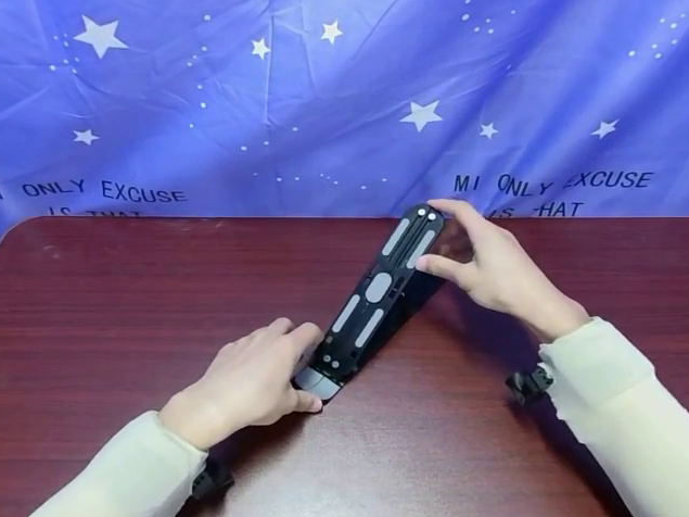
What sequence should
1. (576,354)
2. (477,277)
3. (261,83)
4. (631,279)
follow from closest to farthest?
(576,354) → (477,277) → (261,83) → (631,279)

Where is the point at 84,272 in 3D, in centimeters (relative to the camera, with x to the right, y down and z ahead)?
(-32.1, 1.9, 62.7)

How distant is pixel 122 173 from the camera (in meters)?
0.636

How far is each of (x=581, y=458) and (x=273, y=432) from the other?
0.922ft

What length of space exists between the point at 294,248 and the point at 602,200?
0.418 m

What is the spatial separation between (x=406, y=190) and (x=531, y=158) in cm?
16.1

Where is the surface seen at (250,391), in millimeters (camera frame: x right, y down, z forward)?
(-75, 118, 413)

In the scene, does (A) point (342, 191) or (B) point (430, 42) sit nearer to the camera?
(B) point (430, 42)

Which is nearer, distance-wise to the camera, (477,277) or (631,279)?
(477,277)

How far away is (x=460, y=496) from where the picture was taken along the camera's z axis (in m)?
0.447

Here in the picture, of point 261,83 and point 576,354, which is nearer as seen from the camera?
point 576,354

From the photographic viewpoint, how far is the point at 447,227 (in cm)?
51.8

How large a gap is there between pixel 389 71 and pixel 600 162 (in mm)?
309

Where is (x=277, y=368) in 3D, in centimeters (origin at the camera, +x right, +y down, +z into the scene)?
(-5.6, 10.3, 43.4)

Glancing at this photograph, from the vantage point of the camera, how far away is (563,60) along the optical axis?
52.8cm

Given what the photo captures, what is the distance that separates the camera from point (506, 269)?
1.448 feet

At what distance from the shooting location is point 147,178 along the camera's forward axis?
0.635 meters

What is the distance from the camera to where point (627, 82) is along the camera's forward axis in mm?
526

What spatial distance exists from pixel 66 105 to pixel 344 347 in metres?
0.419

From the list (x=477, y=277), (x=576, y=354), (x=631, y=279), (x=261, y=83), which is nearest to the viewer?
(x=576, y=354)

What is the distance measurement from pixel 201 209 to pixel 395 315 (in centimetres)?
31.1

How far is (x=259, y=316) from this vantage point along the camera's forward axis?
1.926 feet

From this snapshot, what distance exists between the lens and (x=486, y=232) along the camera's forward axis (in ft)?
1.510
